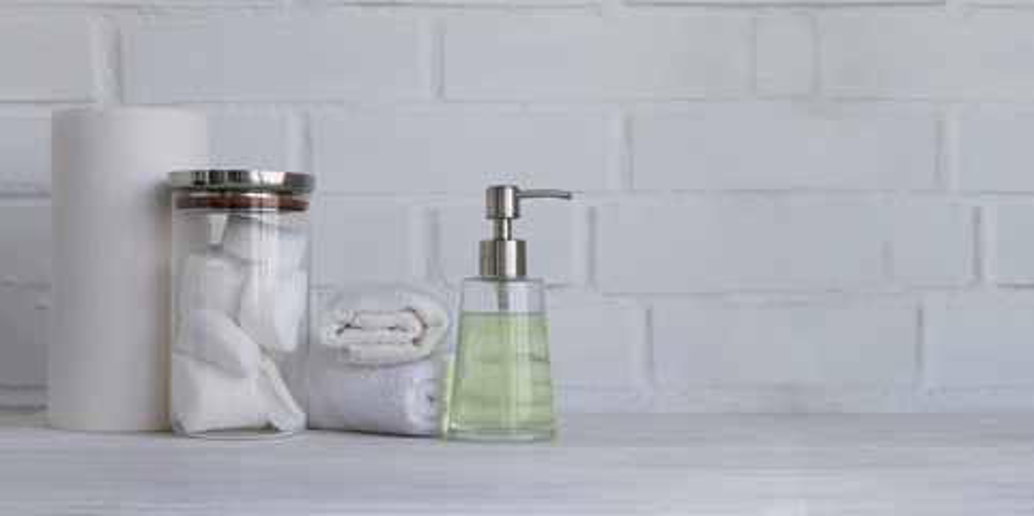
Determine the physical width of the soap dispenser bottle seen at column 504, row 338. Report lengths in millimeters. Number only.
64
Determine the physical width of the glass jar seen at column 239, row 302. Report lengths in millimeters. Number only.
99
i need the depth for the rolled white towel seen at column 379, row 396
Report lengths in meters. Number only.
1.226
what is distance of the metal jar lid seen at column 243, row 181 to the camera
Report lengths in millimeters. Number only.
1199
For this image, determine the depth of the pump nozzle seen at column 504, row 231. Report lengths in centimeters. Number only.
123.0
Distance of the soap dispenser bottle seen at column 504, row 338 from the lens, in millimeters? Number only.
1212
